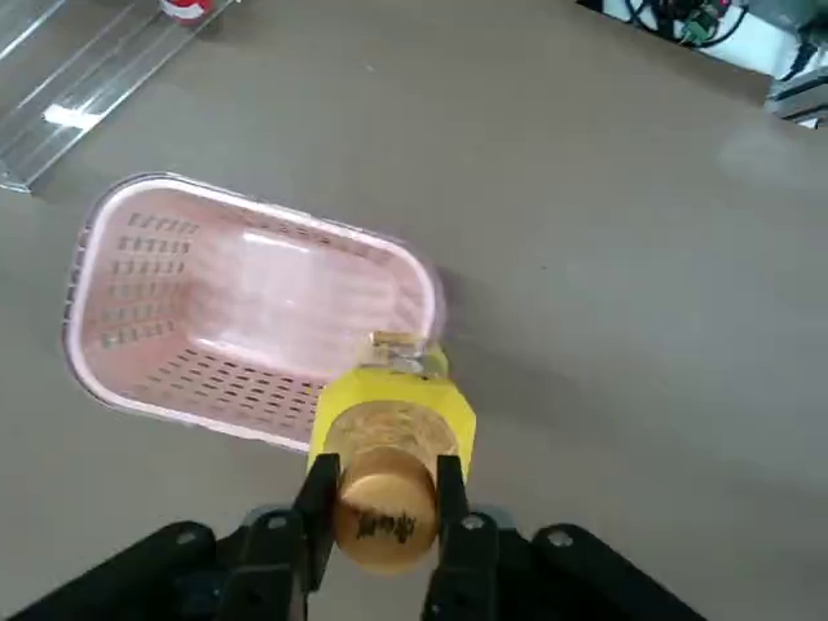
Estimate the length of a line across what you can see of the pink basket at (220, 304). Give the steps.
Physical size ≈ 19.8 cm
Opposite edges: (218, 430), (282, 207)
Apparent size = √((282 - 218)² + (430 - 207)²) = 232 px
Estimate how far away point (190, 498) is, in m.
0.606
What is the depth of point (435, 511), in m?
0.136
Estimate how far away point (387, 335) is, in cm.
32.3
